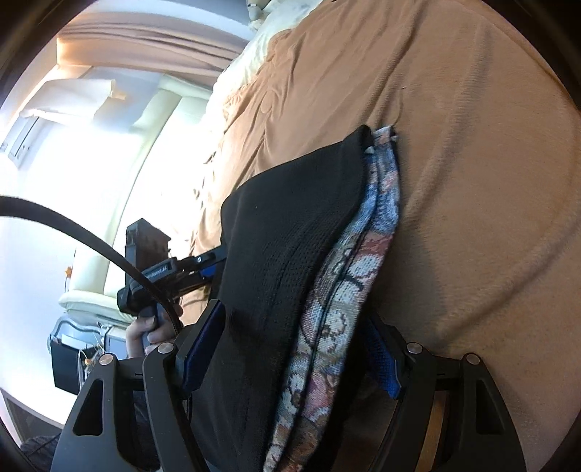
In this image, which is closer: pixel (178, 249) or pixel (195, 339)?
Pixel (195, 339).
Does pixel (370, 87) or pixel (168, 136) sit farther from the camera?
Pixel (168, 136).
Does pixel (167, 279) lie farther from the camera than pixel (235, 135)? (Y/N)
N.
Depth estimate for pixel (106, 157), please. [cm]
103.4 cm.
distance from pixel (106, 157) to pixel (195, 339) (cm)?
157.6 cm.
